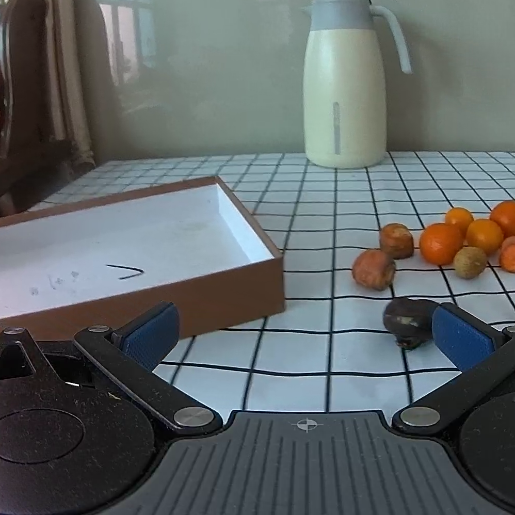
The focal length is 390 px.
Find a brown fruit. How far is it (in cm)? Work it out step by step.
Pixel: (374, 269)
Endpoints: (353, 263), (394, 274)
Size in the image = √((394 - 353)² + (274 - 263)²) = 42 px
True size ≈ 3.3 cm
Depth = focal length · true size / size in the image = 390 · 3.3 / 42 = 30.6 cm
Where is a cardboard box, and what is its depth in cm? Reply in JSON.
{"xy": [56, 271], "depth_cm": 32.4}
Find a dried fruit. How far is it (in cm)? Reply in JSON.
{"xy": [469, 262], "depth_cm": 29.3}
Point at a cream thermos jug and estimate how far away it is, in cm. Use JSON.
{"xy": [346, 117], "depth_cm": 55.9}
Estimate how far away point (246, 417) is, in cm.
6.1
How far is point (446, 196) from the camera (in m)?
0.476
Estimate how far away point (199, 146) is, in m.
0.742
